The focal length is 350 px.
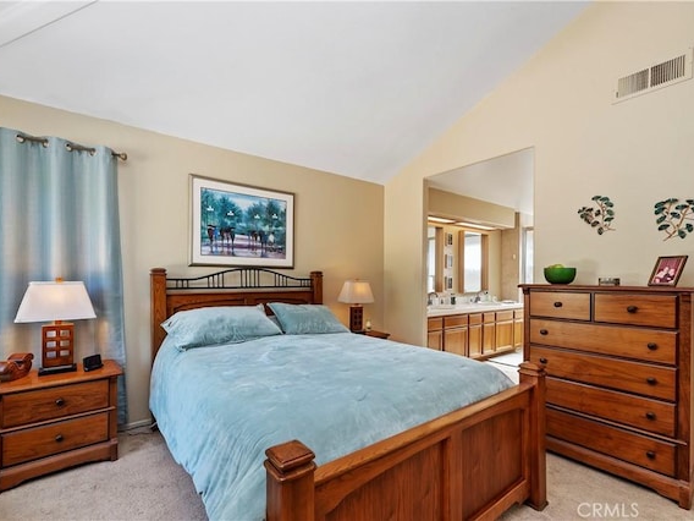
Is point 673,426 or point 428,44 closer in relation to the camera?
point 673,426

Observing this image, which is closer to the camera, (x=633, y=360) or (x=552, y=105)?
(x=633, y=360)

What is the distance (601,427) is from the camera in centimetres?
242

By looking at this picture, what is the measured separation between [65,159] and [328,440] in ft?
9.17

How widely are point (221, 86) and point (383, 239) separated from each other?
272 cm

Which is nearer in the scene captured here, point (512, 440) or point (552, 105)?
point (512, 440)

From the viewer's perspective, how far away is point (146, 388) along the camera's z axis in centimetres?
294

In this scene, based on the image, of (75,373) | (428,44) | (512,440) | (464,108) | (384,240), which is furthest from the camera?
(384,240)

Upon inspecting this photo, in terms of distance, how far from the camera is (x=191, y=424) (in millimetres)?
1612

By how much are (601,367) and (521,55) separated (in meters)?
2.71

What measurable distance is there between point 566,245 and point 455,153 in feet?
5.01

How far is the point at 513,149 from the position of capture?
3.41 meters

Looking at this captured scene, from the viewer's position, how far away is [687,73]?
2482mm

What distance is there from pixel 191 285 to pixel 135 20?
2029 mm

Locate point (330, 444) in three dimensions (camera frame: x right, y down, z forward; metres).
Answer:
(-0.06, 0.65, 1.24)

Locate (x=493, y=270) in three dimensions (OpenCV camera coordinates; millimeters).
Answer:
(2614, 187, 6435)

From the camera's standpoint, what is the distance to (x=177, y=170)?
3141mm

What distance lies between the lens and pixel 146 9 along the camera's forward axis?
2.12m

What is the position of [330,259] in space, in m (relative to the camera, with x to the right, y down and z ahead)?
(-0.20, -0.01, 4.21)

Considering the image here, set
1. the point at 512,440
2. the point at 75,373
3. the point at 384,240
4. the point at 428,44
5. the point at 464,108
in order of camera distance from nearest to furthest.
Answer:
the point at 512,440 < the point at 75,373 < the point at 428,44 < the point at 464,108 < the point at 384,240

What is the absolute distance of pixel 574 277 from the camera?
9.41 feet

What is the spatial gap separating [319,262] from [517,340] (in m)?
3.90

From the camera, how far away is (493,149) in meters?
3.58
